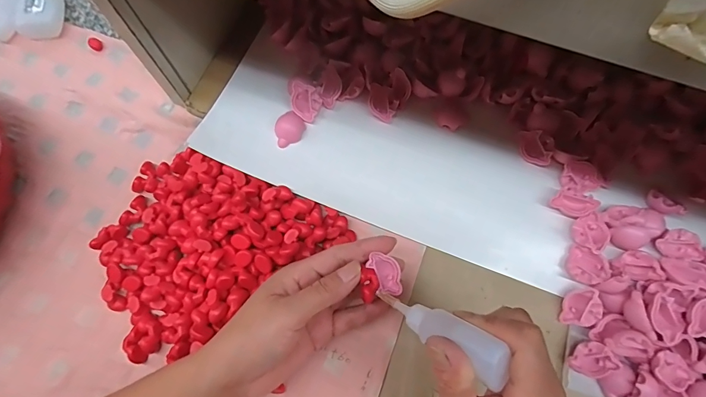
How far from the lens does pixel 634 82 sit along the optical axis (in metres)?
0.365

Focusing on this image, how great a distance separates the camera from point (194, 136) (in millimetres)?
356

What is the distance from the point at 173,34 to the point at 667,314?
0.464m

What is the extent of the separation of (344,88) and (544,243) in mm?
236

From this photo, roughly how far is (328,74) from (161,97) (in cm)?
17.9

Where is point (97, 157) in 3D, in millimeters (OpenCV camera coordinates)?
(-256, -41, 383)

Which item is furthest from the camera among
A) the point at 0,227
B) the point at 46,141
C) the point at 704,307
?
the point at 46,141

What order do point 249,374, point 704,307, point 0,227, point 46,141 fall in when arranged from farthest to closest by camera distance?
1. point 46,141
2. point 0,227
3. point 704,307
4. point 249,374

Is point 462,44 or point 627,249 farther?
point 462,44

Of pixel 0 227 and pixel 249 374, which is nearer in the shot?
pixel 249 374

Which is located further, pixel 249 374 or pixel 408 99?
pixel 408 99

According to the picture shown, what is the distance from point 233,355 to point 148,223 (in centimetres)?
17.0

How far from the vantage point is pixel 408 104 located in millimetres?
375

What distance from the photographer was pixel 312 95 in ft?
1.205

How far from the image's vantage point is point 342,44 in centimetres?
38.2

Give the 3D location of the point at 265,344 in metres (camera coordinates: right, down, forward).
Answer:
(-0.055, 0.093, 0.243)

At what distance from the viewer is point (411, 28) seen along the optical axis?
37.8 cm

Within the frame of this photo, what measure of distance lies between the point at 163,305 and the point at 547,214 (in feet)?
1.140

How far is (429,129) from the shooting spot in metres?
0.374

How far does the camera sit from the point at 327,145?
37.0 cm

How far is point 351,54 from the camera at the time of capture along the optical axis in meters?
0.378

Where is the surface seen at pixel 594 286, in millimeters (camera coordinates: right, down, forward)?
(204, 74, 323)

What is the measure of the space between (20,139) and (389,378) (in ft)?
1.391
